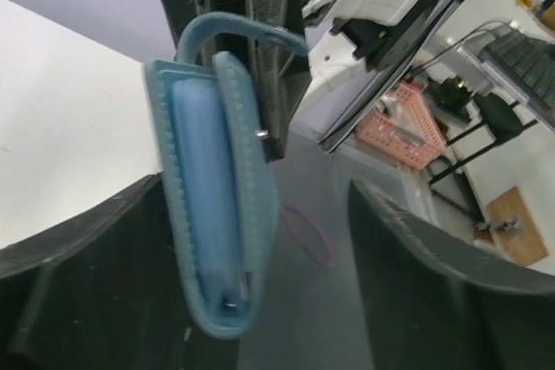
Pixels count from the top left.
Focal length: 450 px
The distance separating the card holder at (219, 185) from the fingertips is 3.3 cm.
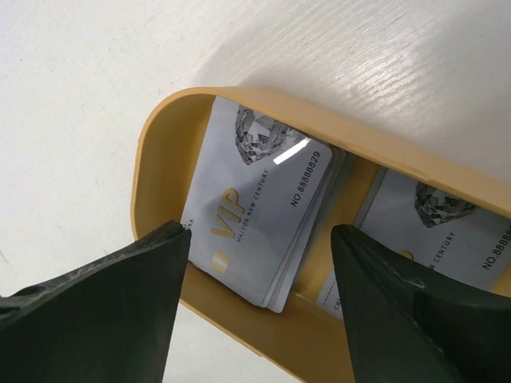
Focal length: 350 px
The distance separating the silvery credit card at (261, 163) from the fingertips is 3.0 cm.
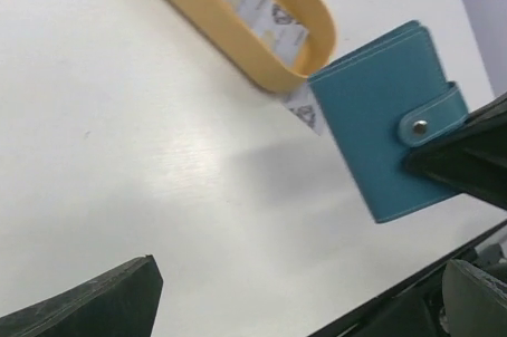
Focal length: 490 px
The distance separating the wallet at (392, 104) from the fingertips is 16.5 cm.
